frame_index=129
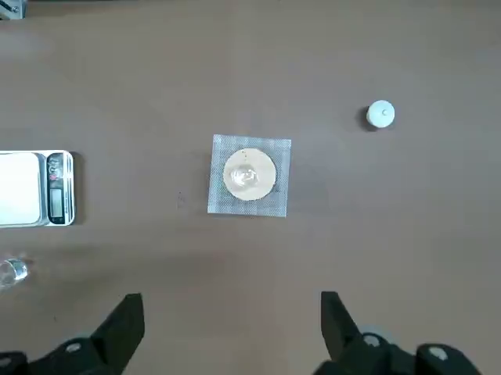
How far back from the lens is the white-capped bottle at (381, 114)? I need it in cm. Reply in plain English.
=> Estimated at 57.2 cm.
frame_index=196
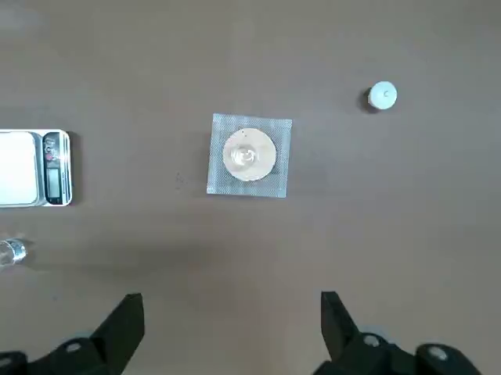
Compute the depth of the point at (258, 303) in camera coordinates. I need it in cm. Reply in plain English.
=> The camera is 62.6 cm from the point at (258, 303).
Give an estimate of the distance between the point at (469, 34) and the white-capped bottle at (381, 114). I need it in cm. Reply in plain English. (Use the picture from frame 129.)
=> Around 25.7 cm, point to point.
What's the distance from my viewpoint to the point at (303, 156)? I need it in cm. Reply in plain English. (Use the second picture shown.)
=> It's 60.6 cm away.
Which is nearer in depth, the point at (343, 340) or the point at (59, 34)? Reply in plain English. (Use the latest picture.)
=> The point at (343, 340) is nearer.
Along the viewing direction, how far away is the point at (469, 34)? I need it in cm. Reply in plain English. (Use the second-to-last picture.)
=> Close to 60.4 cm.
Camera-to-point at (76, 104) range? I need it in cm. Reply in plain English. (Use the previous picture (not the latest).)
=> That's 60.4 cm.
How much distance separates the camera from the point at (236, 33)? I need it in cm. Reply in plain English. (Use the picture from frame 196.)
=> That's 58.7 cm.
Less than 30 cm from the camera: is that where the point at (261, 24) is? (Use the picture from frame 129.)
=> No
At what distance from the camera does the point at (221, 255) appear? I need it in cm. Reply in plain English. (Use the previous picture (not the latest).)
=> Estimated at 61.3 cm.
